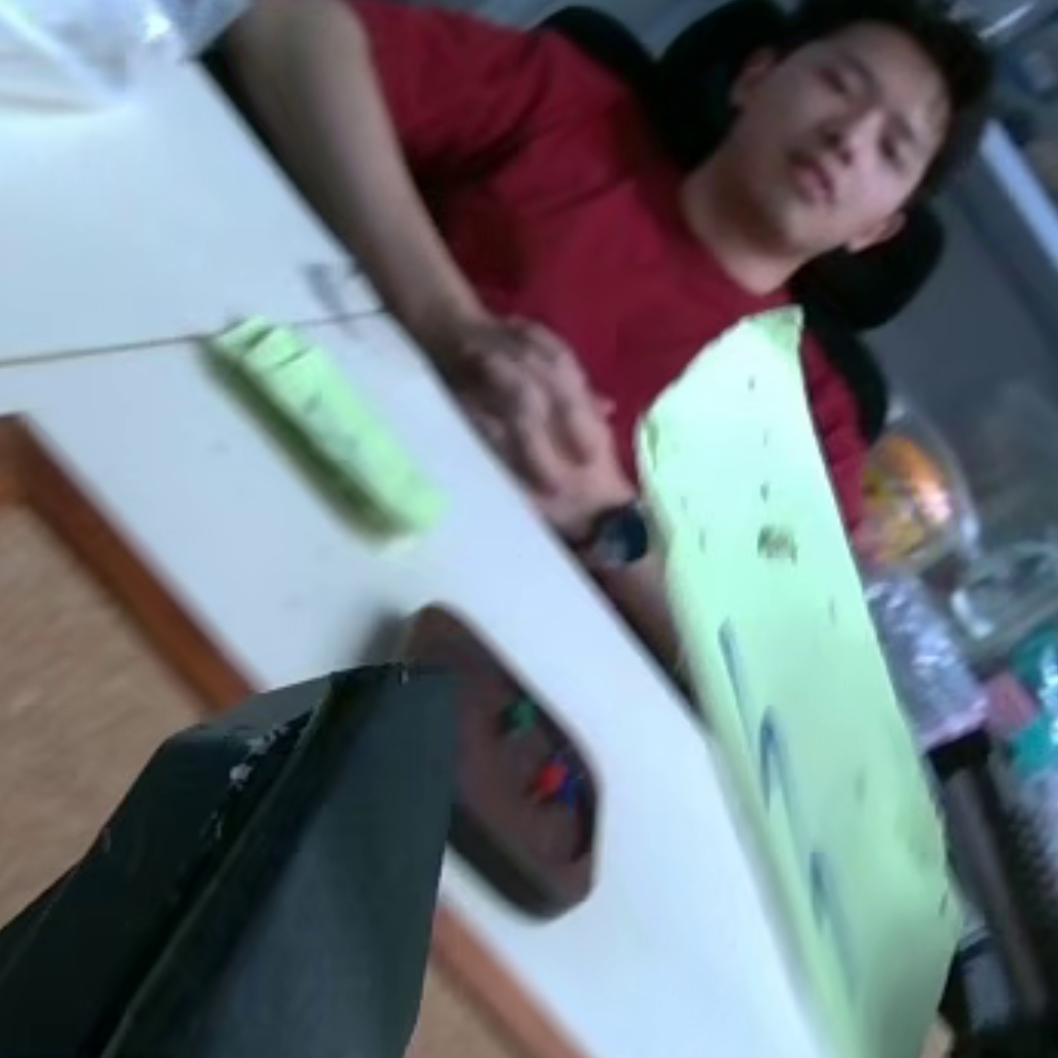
Measured in 3D, the distance from the green note at [295, 384] to the red shirt at [547, 179] is fifty-one centimetres.
When the green note at [295, 384] and the red shirt are compared by distance to the camera, the closer is the green note.
In the real world, the longest dimension of the green note at [295, 384] is about nine centimetres.
